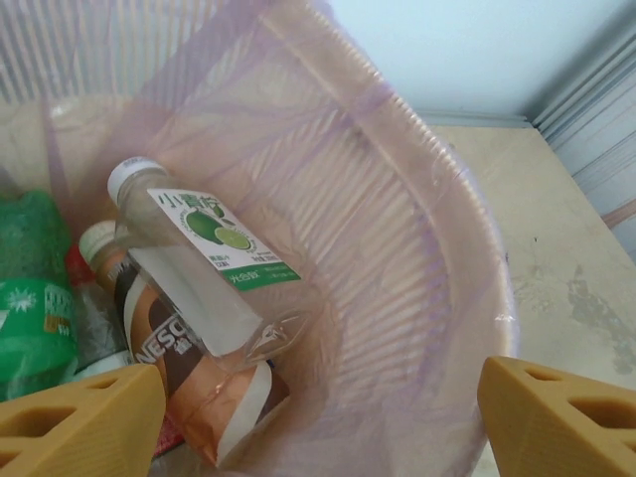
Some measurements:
If this photo were flipped upside down, would the brown Nescafe bottle @ (x=217, y=407) appear below the white cap @ (x=140, y=163)?
no

Could the gripper sweep through the whole right half of the photo and hit the brown Nescafe bottle @ (x=217, y=407)?
no

